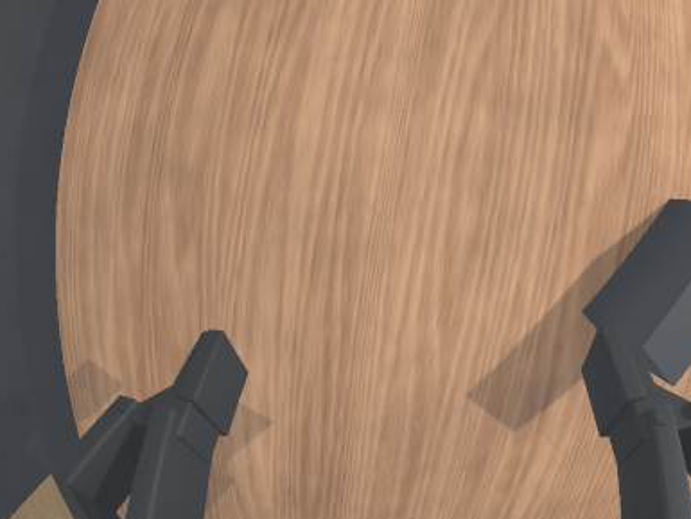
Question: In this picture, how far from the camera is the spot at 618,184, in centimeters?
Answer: 16.8

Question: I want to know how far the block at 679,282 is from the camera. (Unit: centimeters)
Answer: 12.9

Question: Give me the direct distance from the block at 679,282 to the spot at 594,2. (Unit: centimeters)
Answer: 15.9

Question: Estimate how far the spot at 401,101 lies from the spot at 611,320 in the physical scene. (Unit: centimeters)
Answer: 14.8

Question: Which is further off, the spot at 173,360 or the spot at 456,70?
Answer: spot at 173,360

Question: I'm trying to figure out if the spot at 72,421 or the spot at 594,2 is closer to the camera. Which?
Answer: spot at 594,2

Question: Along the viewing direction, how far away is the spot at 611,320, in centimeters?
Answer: 15.7

